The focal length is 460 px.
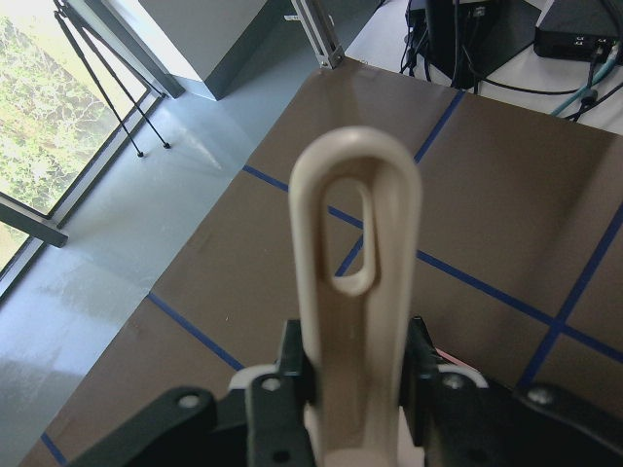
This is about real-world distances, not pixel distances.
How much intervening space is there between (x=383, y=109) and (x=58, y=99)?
1967mm

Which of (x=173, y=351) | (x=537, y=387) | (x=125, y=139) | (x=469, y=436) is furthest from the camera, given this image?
(x=125, y=139)

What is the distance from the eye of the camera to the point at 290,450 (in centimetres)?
7.9

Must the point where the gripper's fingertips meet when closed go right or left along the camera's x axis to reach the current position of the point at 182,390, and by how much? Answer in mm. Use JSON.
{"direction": "left", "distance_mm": 43}

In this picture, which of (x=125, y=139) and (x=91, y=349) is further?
(x=125, y=139)

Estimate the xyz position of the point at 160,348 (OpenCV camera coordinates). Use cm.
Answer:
(-21.6, 15.8, 61.8)

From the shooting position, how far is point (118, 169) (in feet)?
7.477

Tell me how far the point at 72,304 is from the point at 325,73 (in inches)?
70.49

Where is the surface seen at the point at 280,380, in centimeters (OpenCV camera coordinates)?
(-0.9, 3.7, 11.2)

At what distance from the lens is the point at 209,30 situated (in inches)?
76.21

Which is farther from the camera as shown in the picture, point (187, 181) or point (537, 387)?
point (187, 181)

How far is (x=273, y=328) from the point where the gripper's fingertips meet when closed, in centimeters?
42.6

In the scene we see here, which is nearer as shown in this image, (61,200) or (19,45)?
(19,45)

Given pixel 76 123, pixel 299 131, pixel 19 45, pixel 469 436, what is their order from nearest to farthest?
pixel 469 436 < pixel 299 131 < pixel 19 45 < pixel 76 123

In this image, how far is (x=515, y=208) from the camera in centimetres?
52.6

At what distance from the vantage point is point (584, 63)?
25.48 inches

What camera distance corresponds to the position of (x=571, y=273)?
1.564ft

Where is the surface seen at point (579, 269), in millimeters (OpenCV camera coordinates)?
(273, 38, 476)

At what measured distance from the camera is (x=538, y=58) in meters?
0.677

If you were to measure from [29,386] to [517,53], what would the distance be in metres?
2.147

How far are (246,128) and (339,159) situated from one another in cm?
204.5

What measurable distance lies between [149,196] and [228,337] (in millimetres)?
1702

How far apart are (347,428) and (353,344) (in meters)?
0.037

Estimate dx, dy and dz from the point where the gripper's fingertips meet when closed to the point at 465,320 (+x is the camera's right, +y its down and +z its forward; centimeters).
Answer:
(14.8, 5.7, 33.6)

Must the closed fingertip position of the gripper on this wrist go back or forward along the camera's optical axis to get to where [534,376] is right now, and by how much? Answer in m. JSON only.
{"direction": "forward", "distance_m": 0.292}

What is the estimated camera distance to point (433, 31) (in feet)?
2.299

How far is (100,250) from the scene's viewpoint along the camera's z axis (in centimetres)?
209.0
